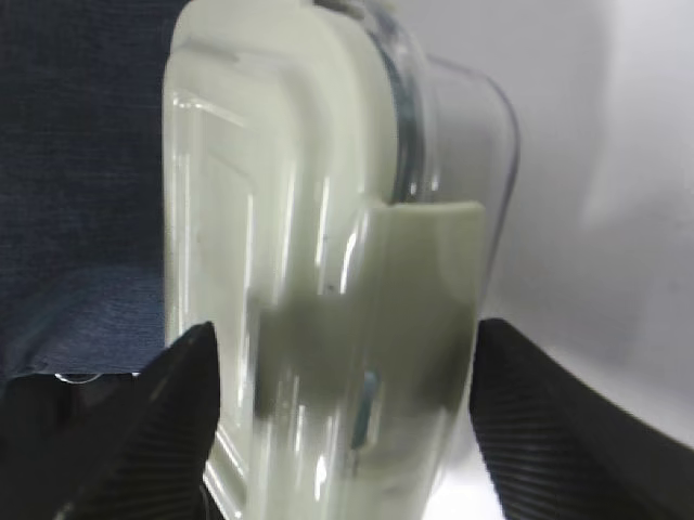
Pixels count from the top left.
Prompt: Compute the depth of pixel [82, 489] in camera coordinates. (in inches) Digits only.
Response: 2.4

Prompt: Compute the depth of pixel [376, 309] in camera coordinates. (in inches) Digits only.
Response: 4.0

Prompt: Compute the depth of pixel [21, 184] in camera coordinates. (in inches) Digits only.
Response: 7.3

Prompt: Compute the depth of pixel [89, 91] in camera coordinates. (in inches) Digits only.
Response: 7.5

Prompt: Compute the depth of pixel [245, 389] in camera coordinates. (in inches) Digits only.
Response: 5.2

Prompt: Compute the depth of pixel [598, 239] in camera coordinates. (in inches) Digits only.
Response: 4.7

